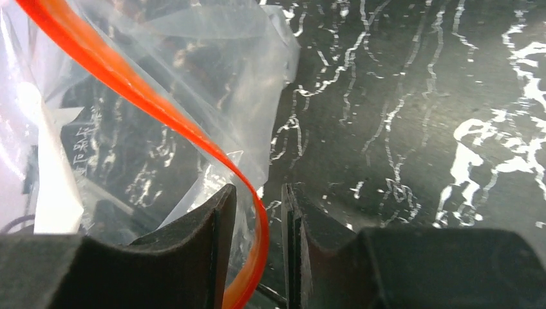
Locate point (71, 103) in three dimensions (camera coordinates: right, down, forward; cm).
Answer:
(-33.0, -8.8, 45.3)

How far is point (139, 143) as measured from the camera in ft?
1.248

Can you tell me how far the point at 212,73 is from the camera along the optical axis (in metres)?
0.327

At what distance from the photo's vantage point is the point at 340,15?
25.7cm

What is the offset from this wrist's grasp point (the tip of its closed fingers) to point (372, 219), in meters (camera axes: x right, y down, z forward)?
(0.095, 0.038, 0.095)

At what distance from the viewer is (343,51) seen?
256mm

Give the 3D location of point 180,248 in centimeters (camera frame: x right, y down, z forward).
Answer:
(-2.2, 2.2, 6.7)

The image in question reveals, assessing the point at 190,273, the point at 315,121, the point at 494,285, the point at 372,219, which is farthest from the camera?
the point at 315,121

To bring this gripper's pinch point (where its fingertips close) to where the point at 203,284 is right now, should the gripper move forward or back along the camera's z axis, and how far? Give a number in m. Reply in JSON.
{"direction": "back", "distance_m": 0.060}

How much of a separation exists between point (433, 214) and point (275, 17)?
23.8 cm

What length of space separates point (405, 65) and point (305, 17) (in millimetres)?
108

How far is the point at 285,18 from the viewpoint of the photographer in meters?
0.283

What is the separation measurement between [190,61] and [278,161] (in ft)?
0.558

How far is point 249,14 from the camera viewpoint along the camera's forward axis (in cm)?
30.2

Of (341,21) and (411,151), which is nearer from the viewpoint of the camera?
(411,151)

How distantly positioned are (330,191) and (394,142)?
0.232 feet

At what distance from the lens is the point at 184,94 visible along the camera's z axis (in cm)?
34.3

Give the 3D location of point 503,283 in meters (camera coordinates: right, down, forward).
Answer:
(0.025, 0.014, 0.030)

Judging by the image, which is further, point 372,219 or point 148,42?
point 148,42

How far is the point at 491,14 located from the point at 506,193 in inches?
5.26

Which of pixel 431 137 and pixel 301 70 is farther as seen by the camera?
pixel 301 70

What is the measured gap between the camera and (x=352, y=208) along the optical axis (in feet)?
0.825

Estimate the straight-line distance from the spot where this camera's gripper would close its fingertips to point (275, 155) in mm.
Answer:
140

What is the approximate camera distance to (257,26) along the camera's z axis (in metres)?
0.298

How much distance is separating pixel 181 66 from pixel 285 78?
0.476 feet

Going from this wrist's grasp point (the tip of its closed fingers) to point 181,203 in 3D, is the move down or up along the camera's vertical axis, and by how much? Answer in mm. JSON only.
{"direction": "down", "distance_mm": 39}

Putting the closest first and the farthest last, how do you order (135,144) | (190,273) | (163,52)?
(190,273)
(163,52)
(135,144)
